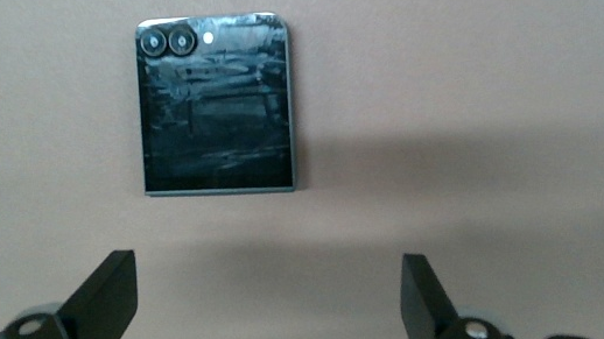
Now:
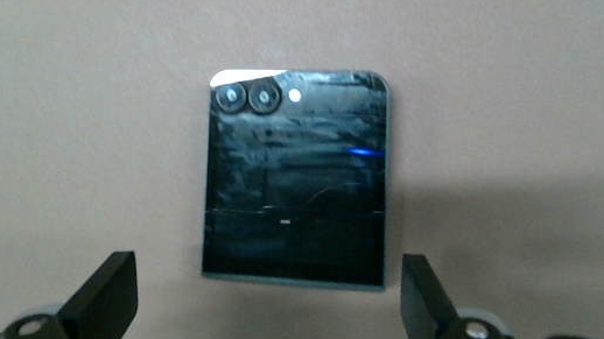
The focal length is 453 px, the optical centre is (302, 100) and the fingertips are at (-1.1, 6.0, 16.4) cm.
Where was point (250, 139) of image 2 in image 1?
[173, 77]
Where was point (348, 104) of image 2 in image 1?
[252, 41]
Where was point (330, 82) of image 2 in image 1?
[236, 24]
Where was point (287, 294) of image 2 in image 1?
[223, 207]
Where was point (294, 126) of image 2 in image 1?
[210, 64]
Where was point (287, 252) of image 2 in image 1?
[214, 168]
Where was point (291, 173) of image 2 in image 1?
[211, 103]
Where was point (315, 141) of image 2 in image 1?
[228, 75]
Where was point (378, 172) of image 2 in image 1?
[282, 96]
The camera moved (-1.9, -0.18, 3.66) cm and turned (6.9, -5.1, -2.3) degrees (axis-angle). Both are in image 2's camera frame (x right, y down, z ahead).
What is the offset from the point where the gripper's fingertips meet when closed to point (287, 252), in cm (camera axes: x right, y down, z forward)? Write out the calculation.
In image 1: (214, 168)
Lens distortion: small
With the camera's turn undone = (214, 168) rotated by (-6.9, 5.1, 2.3) degrees = (250, 221)
Disparity in x = 250 - 287 = -37 px
Pixels from centre = 250 - 302 = -52 px
Depth = (focal length * move right - pixels from centre * move ahead) / disparity = (453 * (-1.9) - (-52) * 3.66) / (-37) = (-860.7 - (-190.32)) / (-37) = -670.38 / (-37) = 18.1 cm
Right of the camera = (x - centre x) * depth / focal length = (287 - 302) * 18.1 / 453 = -0.6 cm
Down from the camera = (y - centre y) * depth / focal length = (252 - 100) * 18.1 / 453 = 6.1 cm
Offset = (right, down, depth) - fingertips = (-0.6, 6.1, 18.1) - (-1.1, 6.0, 16.4) = (0.5, 0.1, 1.7) cm
Between the fingers? no
